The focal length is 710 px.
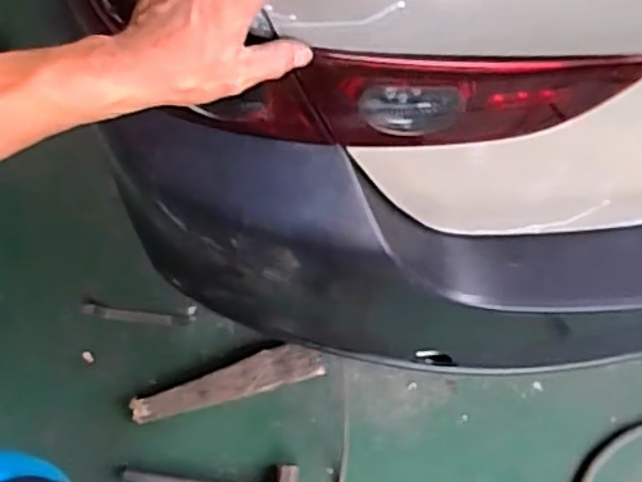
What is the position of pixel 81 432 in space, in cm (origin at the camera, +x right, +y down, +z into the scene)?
(-45.7, 36.5, 134.2)

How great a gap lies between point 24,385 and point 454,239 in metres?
1.031

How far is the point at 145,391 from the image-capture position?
1.369 meters

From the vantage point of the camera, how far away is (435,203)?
68.3 centimetres

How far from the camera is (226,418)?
135.0 cm

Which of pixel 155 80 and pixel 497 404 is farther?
pixel 497 404

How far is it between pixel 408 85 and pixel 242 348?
3.112 ft

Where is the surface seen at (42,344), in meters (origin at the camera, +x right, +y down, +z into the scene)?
(-0.575, 0.213, 1.451)

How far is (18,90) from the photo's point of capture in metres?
0.432

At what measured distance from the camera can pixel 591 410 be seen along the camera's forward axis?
53.81 inches

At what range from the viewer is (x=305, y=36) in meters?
0.511

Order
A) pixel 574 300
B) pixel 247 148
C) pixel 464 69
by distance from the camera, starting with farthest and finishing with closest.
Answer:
pixel 574 300 > pixel 247 148 > pixel 464 69

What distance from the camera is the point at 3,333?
4.829 feet

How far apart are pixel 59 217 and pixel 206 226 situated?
926 mm

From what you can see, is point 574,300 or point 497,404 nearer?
point 574,300

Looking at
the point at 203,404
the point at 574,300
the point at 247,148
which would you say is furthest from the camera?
the point at 203,404

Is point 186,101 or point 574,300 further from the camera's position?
point 574,300

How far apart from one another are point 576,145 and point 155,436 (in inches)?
39.21

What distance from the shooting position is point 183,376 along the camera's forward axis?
138.5 centimetres

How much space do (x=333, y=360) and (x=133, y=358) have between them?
399 mm

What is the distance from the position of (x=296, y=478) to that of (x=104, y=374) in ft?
1.426

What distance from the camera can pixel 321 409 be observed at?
1.369 metres

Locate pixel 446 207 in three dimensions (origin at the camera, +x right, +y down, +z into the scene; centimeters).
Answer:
(11.9, -3.2, 68.8)
